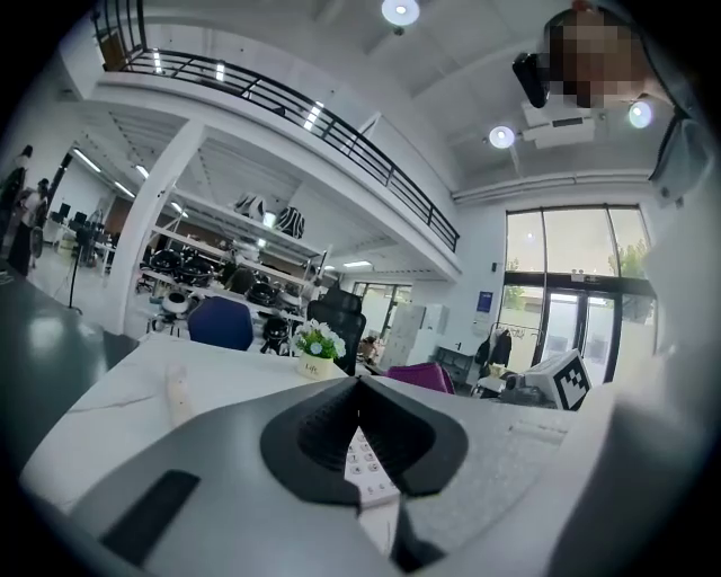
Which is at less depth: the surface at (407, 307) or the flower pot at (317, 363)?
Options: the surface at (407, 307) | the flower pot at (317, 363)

the flower pot at (317, 363)

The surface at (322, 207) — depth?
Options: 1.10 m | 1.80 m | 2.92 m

2.92 m

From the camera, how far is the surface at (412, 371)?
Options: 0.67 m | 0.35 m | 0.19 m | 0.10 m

0.19 m

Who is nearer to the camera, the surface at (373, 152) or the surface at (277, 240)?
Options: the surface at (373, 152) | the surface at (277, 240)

the surface at (277, 240)

